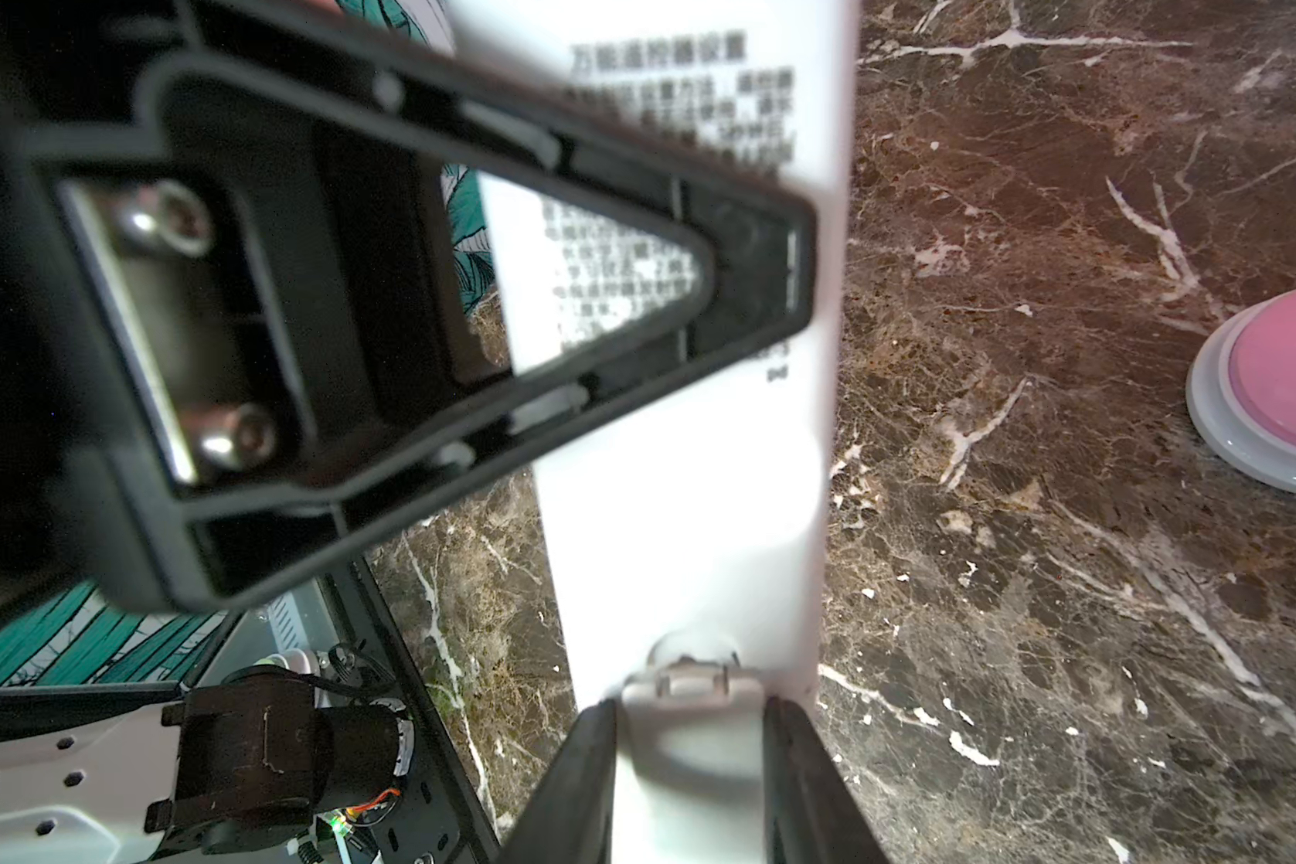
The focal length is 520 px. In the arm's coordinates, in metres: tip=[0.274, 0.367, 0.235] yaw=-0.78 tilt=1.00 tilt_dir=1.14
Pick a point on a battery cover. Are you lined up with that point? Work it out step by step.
Battery cover: pixel (689, 763)
Going straight down, the gripper lands at: (680, 732)
Offset right in the image ≈ 0.000 m
Offset up in the image ≈ -0.006 m
Image right, in the arm's axes = (cos(yaw), sin(yaw)) = (cos(-0.78), sin(-0.78)) = (0.711, -0.703)
Image up, in the arm's axes = (-sin(yaw), cos(yaw)) = (0.703, 0.711)
Move = offset right * image right + offset up * image up = 0.000 * (0.711, -0.703) + (-0.006) * (0.703, 0.711) = (-0.004, -0.004) m
Target = tip + move = (0.274, 0.367) + (-0.004, -0.004) = (0.270, 0.363) m
Length of the move = sqrt((-0.004)^2 + (-0.004)^2) = 0.006 m
Lined up (within 0.02 m)? 0.006 < 0.02, so yes
